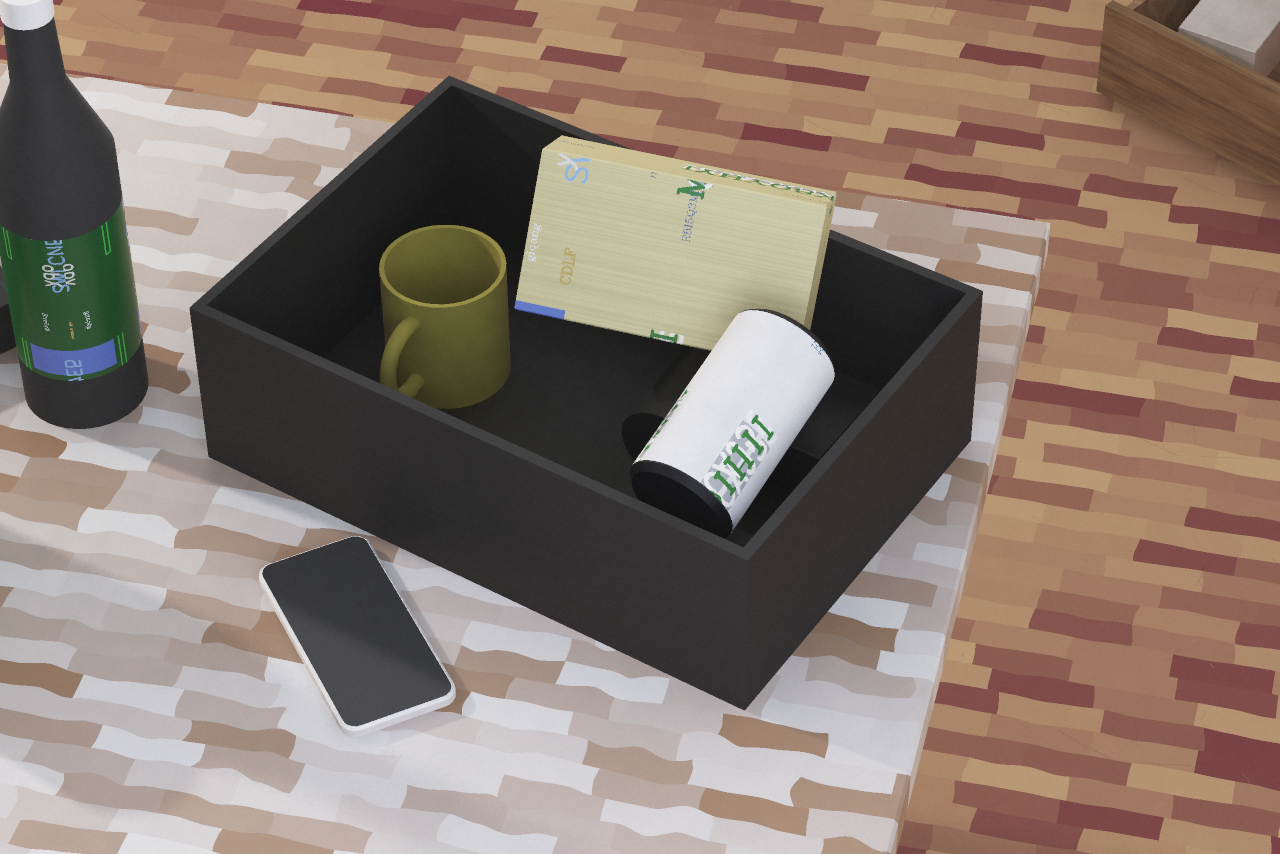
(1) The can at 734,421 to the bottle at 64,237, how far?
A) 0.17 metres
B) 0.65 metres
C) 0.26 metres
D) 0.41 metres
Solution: D
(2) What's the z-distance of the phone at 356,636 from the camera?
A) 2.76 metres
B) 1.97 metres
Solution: B
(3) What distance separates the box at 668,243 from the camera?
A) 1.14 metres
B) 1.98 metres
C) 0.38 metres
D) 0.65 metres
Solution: B
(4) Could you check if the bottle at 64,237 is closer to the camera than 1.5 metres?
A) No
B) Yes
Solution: A
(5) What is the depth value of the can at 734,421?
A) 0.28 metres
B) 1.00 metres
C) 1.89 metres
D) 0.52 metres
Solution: C
